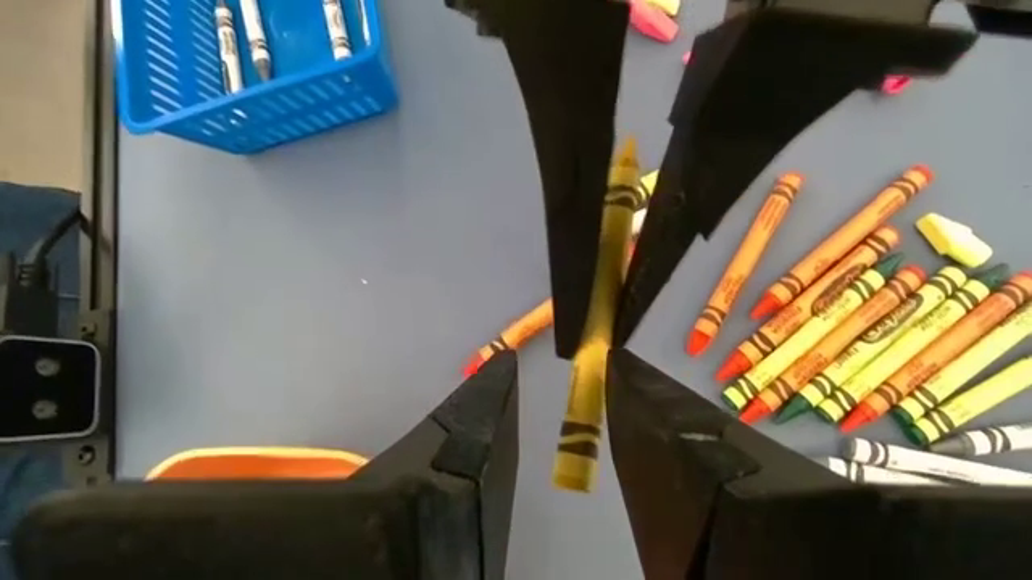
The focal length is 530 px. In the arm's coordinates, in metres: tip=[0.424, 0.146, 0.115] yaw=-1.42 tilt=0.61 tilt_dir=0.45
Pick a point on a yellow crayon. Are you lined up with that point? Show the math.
Yellow crayon: pixel (944, 419)
Spot straight below the gripper: (568, 377)
Offset right in the image ≈ 0.126 m
Offset up in the image ≈ -0.011 m
Image right, in the arm's axes = (cos(yaw), sin(yaw)) = (cos(-1.42), sin(-1.42)) = (0.150, -0.989)
Image up, in the arm's axes = (-sin(yaw), cos(yaw)) = (0.989, 0.150)
Move = offset right × image right + offset up × image up = 0.126 × (0.150, -0.989) + (-0.011) × (0.989, 0.150) = (0.008, -0.126) m
Target = tip + move = (0.424, 0.146) + (0.008, -0.126) = (0.432, 0.020) m
Length of the move = √(0.008² + (-0.126)²) = 0.126 m
Lined up (within 0.02 m)? 0.126 ≥ 0.02, so no
